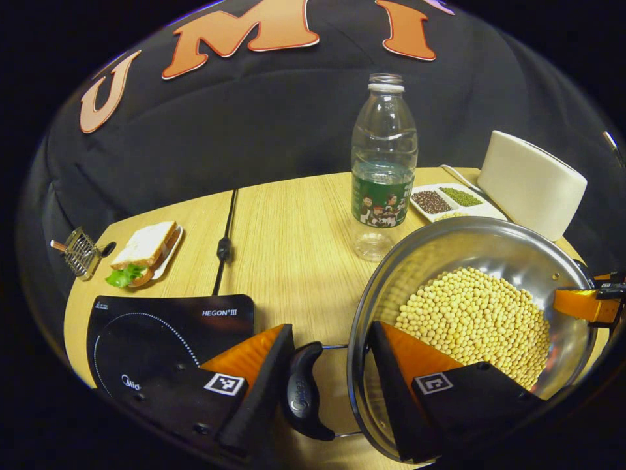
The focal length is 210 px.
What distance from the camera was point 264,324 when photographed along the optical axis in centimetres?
18.6

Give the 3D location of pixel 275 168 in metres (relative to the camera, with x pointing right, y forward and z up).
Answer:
(-0.090, 0.463, 0.178)

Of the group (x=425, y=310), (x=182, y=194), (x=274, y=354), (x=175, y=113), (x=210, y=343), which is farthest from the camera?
(x=182, y=194)

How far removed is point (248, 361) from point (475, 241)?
0.732 feet

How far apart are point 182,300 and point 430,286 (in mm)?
241

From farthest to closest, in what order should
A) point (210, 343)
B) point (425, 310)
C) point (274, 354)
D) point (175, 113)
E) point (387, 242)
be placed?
point (175, 113)
point (387, 242)
point (425, 310)
point (210, 343)
point (274, 354)

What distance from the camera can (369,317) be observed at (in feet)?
0.388

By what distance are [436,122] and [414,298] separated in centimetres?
46.9

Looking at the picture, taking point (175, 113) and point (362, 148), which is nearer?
point (362, 148)

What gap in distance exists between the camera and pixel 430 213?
26.4 cm

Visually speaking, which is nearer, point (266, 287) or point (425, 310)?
point (425, 310)

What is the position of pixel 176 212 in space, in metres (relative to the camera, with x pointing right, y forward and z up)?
(-0.315, 0.403, 0.058)

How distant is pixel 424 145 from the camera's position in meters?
0.416

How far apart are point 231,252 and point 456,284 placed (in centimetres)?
28.0

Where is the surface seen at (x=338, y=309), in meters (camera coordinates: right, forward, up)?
(0.024, 0.193, -0.084)

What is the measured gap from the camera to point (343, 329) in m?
0.175

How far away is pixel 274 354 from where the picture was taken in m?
0.098

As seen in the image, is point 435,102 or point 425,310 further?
point 435,102

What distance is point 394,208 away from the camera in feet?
0.585

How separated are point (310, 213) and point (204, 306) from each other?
0.728 feet

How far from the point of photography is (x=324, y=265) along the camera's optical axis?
0.242 m

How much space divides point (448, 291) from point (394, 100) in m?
0.204

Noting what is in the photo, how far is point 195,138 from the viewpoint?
36.8cm
